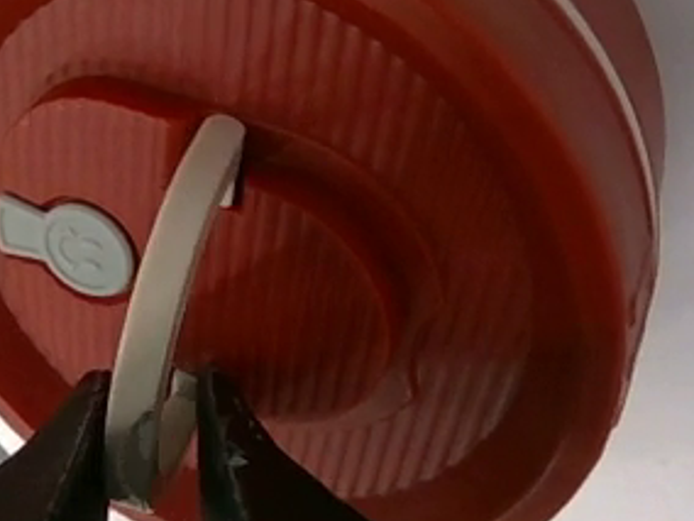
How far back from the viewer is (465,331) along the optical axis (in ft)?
0.405

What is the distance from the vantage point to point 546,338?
0.392ft

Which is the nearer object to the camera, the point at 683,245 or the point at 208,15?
the point at 208,15

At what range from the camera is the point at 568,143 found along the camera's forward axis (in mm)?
104

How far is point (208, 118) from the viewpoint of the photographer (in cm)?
11.8

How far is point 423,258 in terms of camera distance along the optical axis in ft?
0.392

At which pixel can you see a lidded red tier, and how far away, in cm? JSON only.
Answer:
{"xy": [372, 147], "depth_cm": 11.4}

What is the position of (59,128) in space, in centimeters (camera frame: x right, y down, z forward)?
(-3.9, -1.8, 12.5)

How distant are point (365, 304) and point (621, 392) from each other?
0.031m

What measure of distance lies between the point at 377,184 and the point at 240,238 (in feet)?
0.064

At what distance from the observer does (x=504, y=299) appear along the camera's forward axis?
0.119 m

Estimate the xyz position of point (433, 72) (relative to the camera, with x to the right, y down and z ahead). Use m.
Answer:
(0.009, -0.020, 0.105)

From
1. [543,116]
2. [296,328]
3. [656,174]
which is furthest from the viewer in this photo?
[656,174]

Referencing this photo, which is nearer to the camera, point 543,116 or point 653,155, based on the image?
point 543,116

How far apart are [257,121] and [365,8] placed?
2.2 cm

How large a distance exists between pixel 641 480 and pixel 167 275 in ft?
0.441

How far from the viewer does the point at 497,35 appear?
0.103 metres

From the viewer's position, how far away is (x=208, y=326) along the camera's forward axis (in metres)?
0.134
